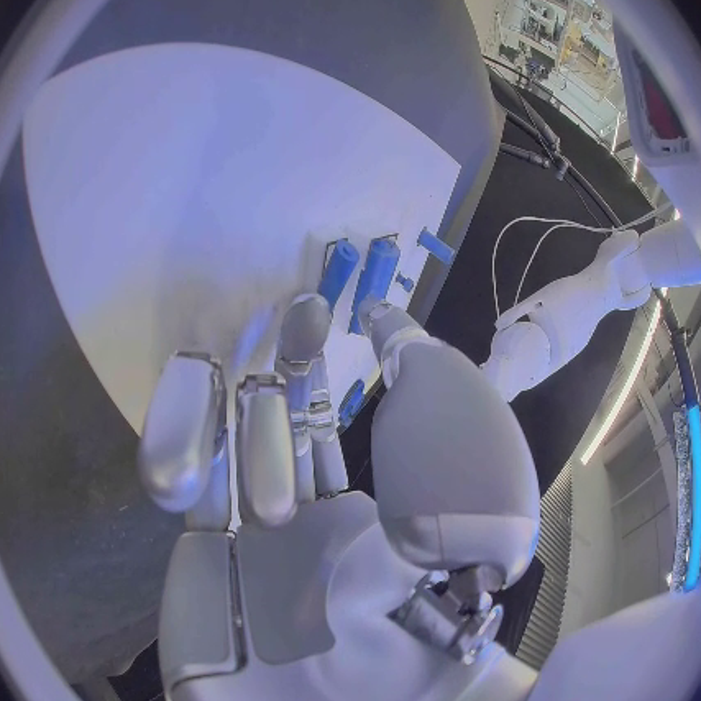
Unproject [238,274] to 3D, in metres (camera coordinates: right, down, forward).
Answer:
(-0.049, -0.027, 0.090)

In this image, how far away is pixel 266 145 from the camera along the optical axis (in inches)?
2.73

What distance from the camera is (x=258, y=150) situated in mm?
68

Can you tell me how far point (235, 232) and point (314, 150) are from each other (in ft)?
0.153

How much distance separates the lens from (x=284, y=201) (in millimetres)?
90

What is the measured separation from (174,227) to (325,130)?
7.3 cm

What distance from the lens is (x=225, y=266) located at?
0.271 feet

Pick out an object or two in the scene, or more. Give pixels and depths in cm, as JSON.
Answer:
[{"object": "blue cylinder", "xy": [375, 283], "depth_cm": 14.9}]

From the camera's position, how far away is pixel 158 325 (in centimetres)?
6.7

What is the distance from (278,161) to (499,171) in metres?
0.727

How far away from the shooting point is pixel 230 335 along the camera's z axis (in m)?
0.102

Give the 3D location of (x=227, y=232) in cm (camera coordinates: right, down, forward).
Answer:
(-4.8, -3.8, 7.6)

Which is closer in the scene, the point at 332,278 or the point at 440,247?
the point at 332,278

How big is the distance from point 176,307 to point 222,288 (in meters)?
0.021

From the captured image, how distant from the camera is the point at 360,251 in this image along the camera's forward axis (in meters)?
0.134

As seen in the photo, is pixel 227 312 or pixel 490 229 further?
pixel 490 229

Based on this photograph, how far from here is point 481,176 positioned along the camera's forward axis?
40.8cm

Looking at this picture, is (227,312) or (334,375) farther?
(334,375)
